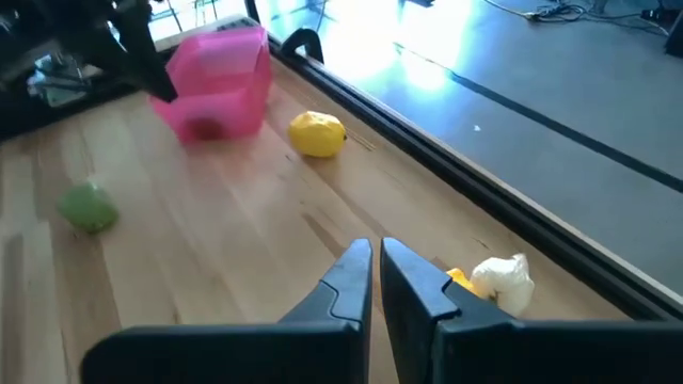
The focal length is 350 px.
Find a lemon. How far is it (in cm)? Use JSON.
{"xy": [316, 131], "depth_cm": 37.2}
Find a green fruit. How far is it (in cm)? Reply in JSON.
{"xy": [86, 208], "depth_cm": 34.1}
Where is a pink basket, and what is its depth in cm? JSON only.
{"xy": [219, 63], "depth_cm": 53.0}
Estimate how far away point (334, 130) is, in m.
0.374
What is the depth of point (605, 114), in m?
1.727
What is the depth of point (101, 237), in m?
0.353
